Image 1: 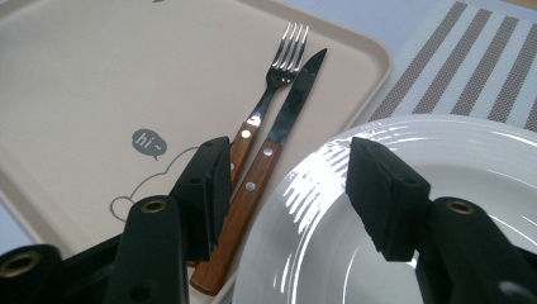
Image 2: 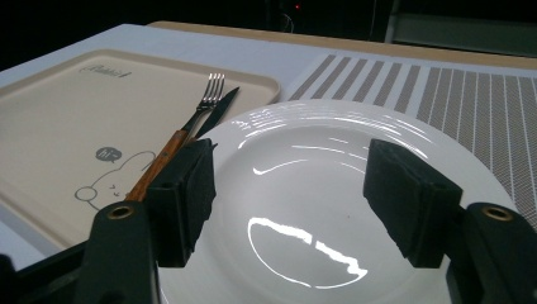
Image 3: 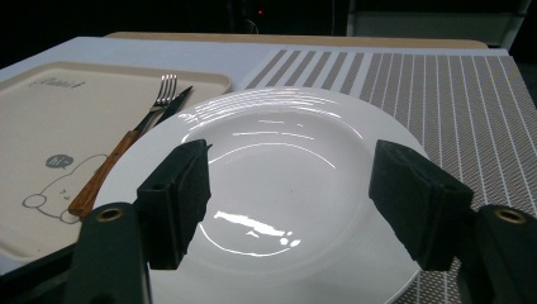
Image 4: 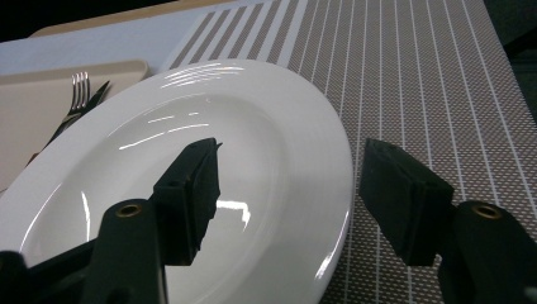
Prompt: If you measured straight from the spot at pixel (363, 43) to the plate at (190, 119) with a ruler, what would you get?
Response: The Euclidean distance from the spot at pixel (363, 43) to the plate at (190, 119) measures 15 cm.

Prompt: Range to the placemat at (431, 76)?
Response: The distance from the camera to the placemat at (431, 76) is 19 cm.

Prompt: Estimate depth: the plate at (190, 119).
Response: Seen from the camera, the plate at (190, 119) lies at a depth of 20 cm.

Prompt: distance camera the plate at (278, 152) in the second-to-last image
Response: Measured from the camera, the plate at (278, 152) in the second-to-last image is 23 cm away.

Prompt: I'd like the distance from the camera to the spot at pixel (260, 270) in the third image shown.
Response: The spot at pixel (260, 270) in the third image shown has a depth from the camera of 16 cm.

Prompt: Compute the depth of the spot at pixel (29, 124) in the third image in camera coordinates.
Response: The distance from the camera to the spot at pixel (29, 124) in the third image is 33 cm.

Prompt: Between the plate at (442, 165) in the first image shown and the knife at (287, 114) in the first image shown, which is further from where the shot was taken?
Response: Looking at the knife at (287, 114) in the first image shown and the plate at (442, 165) in the first image shown, the one further back is the knife.

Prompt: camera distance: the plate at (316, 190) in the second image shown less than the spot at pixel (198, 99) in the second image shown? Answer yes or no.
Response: Yes

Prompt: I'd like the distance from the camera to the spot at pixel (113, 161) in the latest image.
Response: Measured from the camera, the spot at pixel (113, 161) in the latest image is 19 cm away.

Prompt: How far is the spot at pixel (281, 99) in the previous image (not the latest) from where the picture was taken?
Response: The distance from the camera to the spot at pixel (281, 99) in the previous image (not the latest) comes out to 24 cm.

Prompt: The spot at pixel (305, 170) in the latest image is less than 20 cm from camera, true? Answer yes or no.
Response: Yes

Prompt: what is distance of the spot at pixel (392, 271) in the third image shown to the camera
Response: The distance from the camera to the spot at pixel (392, 271) in the third image shown is 12 cm.

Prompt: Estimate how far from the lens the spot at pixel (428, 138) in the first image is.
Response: Relative to the camera, the spot at pixel (428, 138) in the first image sits at a depth of 15 cm.

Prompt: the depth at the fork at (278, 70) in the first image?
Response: The fork at (278, 70) in the first image has a depth from the camera of 23 cm.

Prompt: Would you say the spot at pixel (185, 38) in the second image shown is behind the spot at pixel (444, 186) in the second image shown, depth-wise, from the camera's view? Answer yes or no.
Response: Yes

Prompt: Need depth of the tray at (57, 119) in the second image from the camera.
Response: The picture puts the tray at (57, 119) in the second image at a depth of 33 cm.

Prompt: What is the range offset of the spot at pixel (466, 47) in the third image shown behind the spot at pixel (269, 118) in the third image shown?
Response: Along the depth axis, the spot at pixel (466, 47) in the third image shown lies beyond the spot at pixel (269, 118) in the third image shown by 15 cm.

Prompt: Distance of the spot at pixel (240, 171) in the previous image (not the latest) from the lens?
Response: Looking through the camera, the spot at pixel (240, 171) in the previous image (not the latest) is about 22 cm away.

